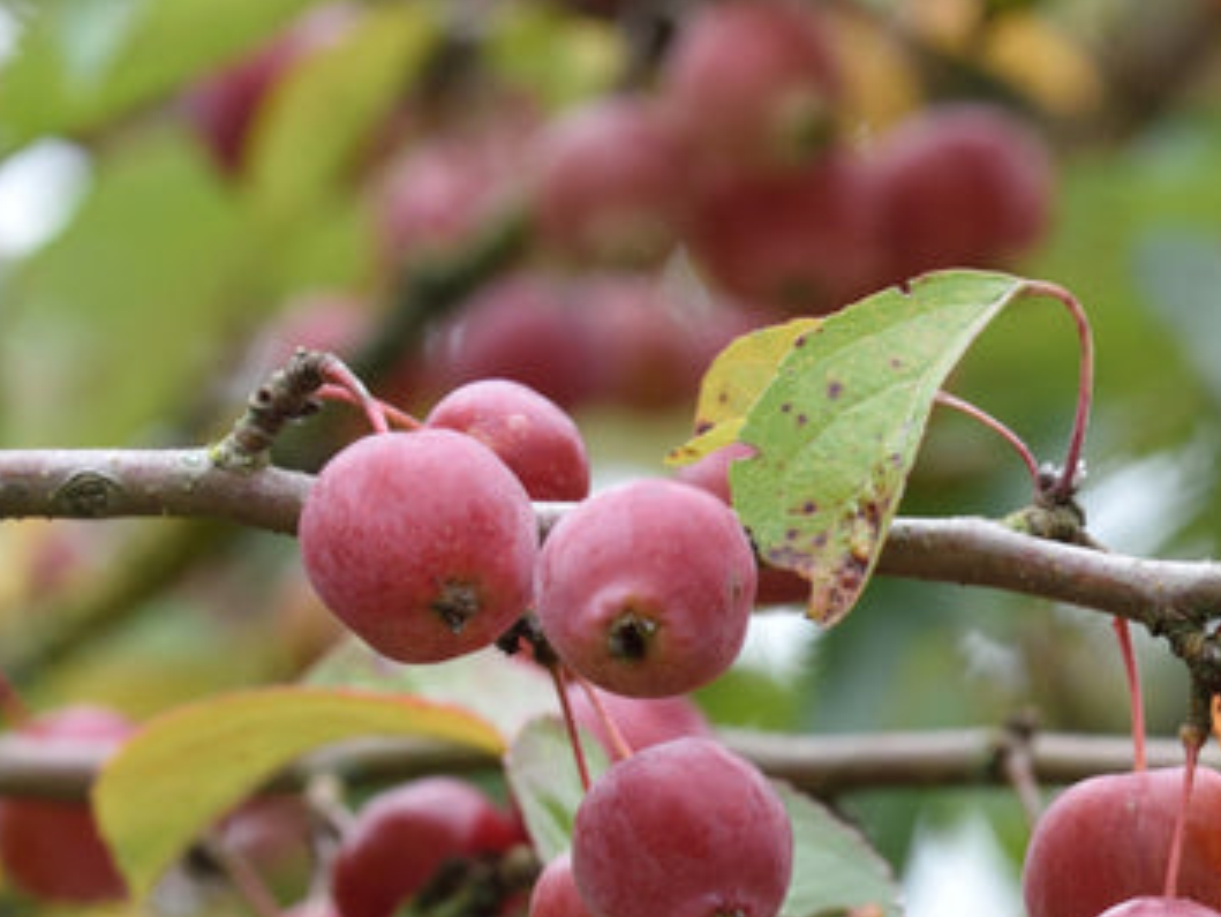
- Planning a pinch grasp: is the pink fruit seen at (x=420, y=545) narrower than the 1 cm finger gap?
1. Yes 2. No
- 2
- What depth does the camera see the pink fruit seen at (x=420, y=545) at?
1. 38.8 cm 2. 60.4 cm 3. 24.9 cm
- 1
